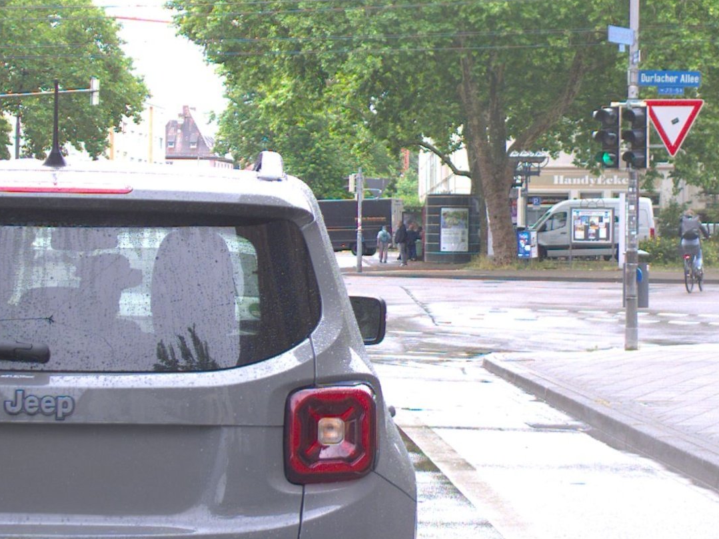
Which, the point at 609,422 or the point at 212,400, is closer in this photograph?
the point at 212,400

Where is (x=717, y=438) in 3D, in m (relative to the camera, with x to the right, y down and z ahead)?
(2.47, 1.16, 15.89)

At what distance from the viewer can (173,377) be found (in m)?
4.96

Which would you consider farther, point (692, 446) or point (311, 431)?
point (692, 446)

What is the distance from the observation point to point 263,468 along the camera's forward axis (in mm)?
4973

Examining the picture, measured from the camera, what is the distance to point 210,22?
75.3 metres

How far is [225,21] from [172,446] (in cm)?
6915

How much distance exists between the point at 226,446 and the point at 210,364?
0.59ft

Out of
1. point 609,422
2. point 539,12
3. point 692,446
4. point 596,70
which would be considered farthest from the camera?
point 596,70

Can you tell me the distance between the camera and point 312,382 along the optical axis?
506 centimetres

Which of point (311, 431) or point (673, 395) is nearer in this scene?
point (311, 431)

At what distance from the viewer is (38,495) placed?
16.1 feet

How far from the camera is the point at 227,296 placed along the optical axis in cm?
505

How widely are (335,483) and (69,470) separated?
23.8 inches

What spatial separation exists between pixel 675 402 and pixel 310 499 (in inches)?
573

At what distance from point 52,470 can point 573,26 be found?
66.2 m

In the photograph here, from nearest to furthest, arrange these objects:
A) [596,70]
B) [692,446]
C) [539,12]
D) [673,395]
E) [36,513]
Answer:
1. [36,513]
2. [692,446]
3. [673,395]
4. [539,12]
5. [596,70]

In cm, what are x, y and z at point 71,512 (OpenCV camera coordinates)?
(-62, 52, 492)

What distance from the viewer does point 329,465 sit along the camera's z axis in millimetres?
5062

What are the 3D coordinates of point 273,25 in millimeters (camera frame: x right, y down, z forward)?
(-2756, -7781, 73255)

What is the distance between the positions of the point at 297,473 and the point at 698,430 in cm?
1177

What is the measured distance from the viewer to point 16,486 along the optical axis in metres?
4.98

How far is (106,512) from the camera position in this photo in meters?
4.94
